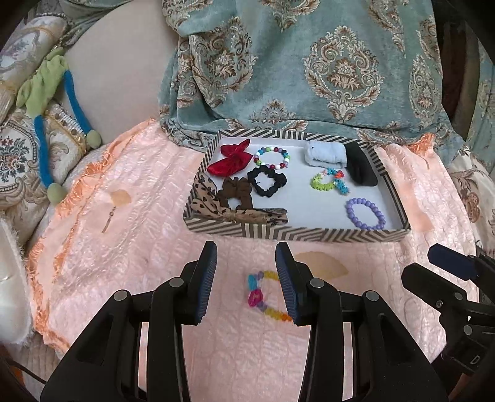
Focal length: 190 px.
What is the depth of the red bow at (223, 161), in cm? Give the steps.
Real size ≈ 7.7 cm
Endpoints: (209, 165), (251, 154)
Size in the image = sqrt((251 - 209)^2 + (165 - 154)^2) = 43 px
Distance from the camera = focal length * real size / size in the image = 190 * 7.7 / 43 = 34.0 cm
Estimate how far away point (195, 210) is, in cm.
25.0
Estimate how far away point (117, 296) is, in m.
0.062
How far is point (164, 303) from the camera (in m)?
0.062
